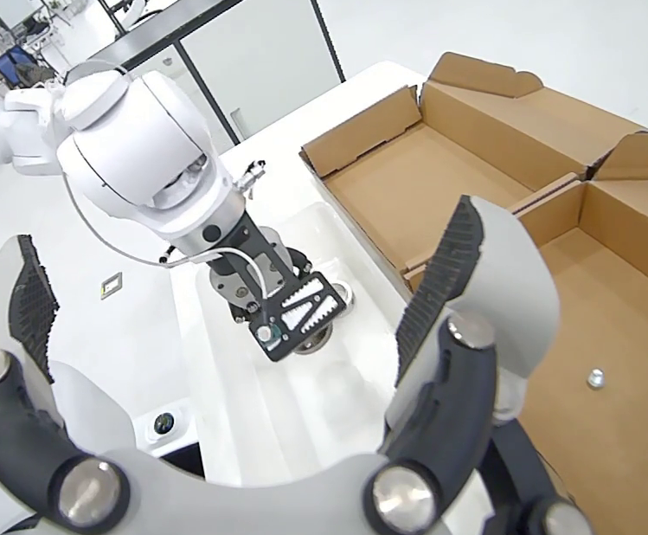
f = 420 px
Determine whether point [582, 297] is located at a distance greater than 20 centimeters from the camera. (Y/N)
Y.
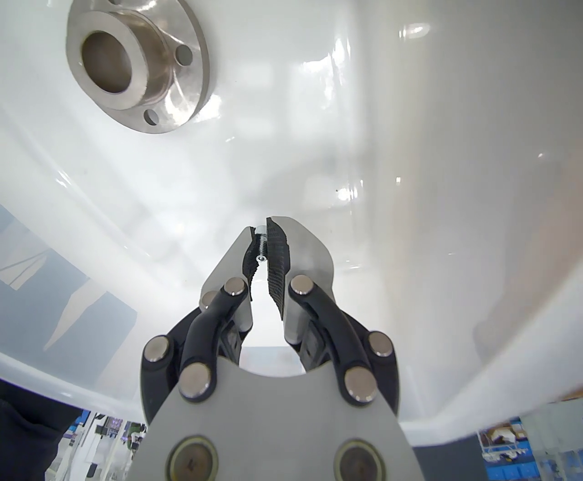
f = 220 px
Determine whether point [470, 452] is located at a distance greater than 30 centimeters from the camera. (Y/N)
Y.
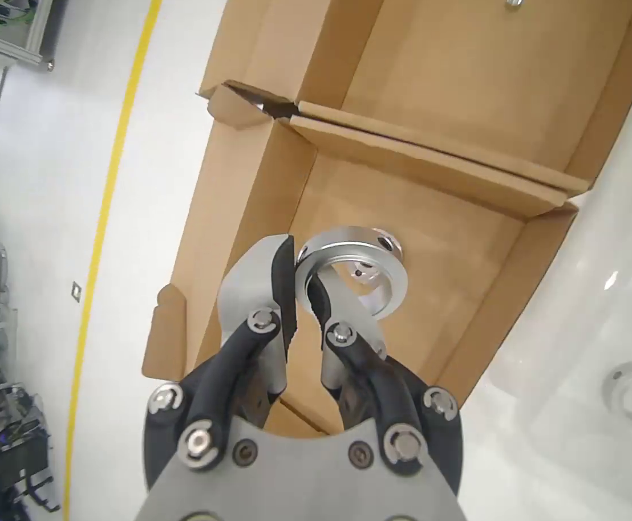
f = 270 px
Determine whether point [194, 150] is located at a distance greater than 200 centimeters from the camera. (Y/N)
N.
